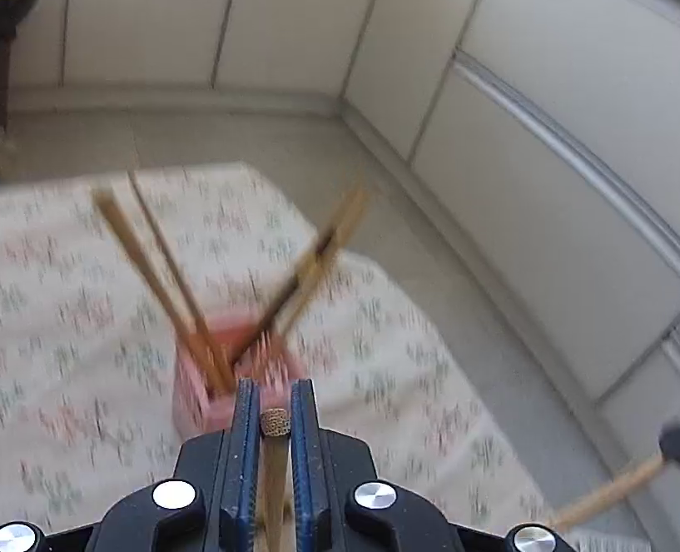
Measured in 3D, the distance from pixel (96, 47) to pixel (206, 3) is 11.4 in.
Measured in 3D, the distance from pixel (513, 424) to pixel (583, 438) is 6.9 in.
Measured in 3D, the distance from pixel (80, 63) to pixel (416, 265) is 36.8 in.
